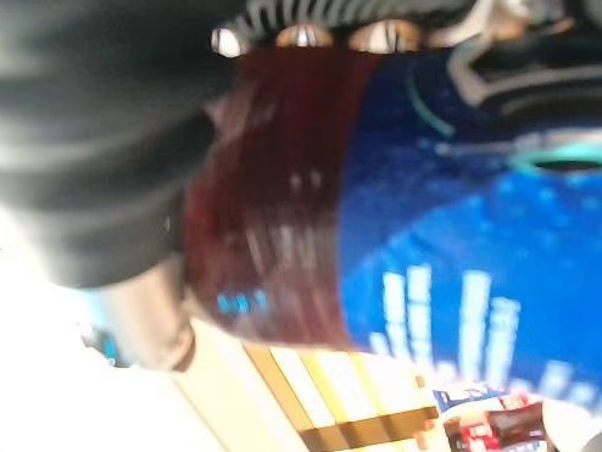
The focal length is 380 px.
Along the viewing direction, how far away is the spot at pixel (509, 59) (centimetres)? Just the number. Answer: 6.7
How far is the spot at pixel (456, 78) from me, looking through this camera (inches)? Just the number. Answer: 2.7
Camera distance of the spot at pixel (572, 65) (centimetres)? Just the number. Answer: 6.3
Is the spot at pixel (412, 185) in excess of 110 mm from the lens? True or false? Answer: false
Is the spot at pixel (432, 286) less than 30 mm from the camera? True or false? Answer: false
